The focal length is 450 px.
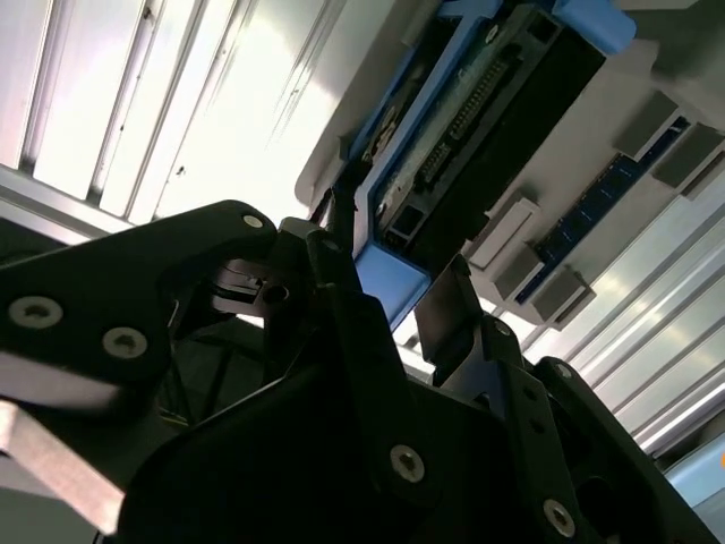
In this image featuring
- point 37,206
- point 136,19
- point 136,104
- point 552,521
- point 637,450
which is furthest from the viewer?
point 37,206

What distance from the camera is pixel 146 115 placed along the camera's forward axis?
0.255 meters

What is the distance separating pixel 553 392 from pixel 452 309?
0.035 metres

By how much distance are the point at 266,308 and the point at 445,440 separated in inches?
1.98

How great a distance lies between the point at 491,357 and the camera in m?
0.107

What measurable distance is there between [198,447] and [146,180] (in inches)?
9.92

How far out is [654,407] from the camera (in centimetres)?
38.7

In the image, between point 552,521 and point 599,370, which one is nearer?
point 552,521

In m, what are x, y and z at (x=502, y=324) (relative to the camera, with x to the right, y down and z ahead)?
(0.039, 0.015, 0.123)

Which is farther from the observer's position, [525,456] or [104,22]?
[104,22]

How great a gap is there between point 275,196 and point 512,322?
0.642 feet

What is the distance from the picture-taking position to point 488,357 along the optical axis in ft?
0.350

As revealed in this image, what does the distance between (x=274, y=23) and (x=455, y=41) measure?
134mm

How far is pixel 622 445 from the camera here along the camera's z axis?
0.094 meters

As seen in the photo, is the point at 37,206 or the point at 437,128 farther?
the point at 37,206

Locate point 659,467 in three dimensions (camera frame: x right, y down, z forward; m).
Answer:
(0.274, 0.181, 0.406)

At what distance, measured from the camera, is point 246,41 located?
0.237 meters

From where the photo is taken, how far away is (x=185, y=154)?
268 mm

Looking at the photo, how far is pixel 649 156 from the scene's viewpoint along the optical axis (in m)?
0.241

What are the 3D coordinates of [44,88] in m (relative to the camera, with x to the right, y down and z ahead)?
(-0.174, -0.100, 0.245)

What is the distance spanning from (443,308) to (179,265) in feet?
0.261

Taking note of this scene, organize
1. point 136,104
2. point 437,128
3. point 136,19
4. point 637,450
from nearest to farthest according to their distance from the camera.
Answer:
point 637,450 → point 437,128 → point 136,19 → point 136,104

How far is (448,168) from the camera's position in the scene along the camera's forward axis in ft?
0.379
